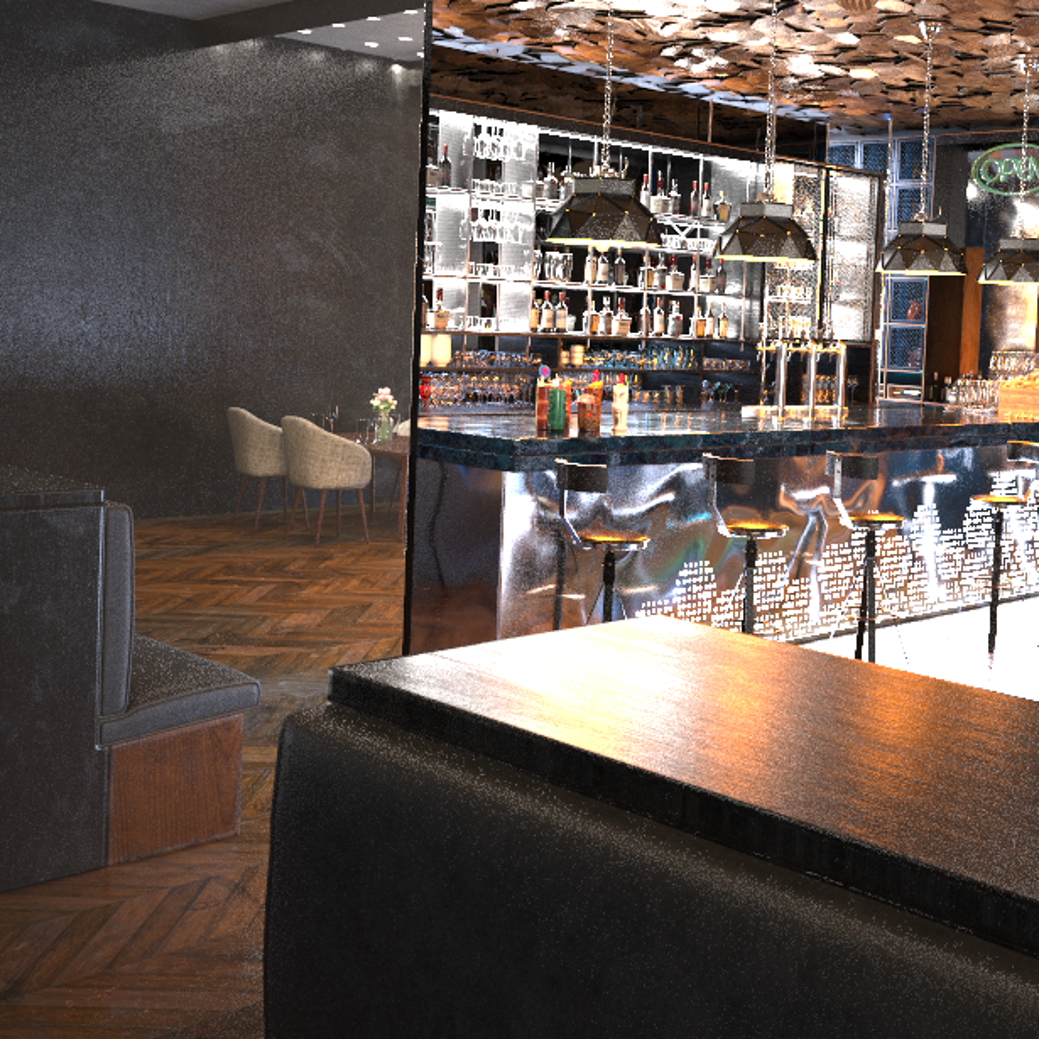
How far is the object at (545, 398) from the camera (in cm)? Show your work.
Opposite edges: (545, 364), (545, 434)
Actual size ≈ 33.5 cm
Size in the image = 434 - 364 = 70 px
Focal length ≈ 1500 px
Depth = focal length * actual size / size in the image = 1500 * 33.5 / 70 = 717.9 cm
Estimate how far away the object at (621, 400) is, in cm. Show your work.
Opposite edges: (620, 375), (620, 432)
Actual size ≈ 27.4 cm
Size in the image = 432 - 375 = 57 px
Depth = focal length * actual size / size in the image = 1500 * 27.4 / 57 = 721.1 cm
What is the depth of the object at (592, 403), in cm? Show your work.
Opposite edges: (594, 371), (588, 434)
Actual size ≈ 30.4 cm
Size in the image = sqrt((594 - 588)^2 + (434 - 371)^2) = 63 px
Depth = focal length * actual size / size in the image = 1500 * 30.4 / 63 = 723.8 cm
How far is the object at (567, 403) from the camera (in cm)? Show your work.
Opposite edges: (568, 375), (560, 428)
Actual size ≈ 26.0 cm
Size in the image = sqrt((568 - 560)^2 + (428 - 375)^2) = 54 px
Depth = focal length * actual size / size in the image = 1500 * 26.0 / 54 = 722.2 cm
